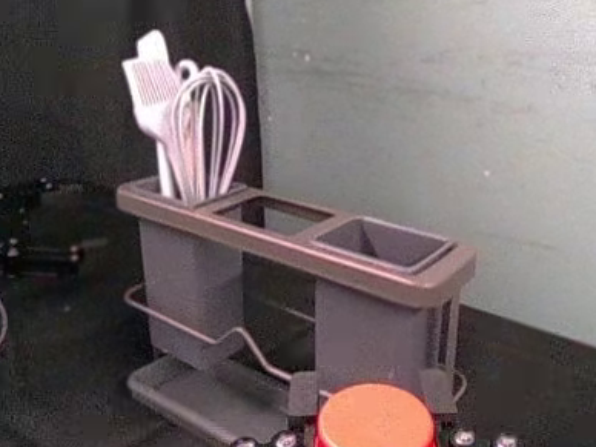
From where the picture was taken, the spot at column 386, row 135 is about 36.4 in away.
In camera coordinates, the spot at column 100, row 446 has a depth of 16.6 in.
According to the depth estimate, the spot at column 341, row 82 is 37.1 in from the camera.
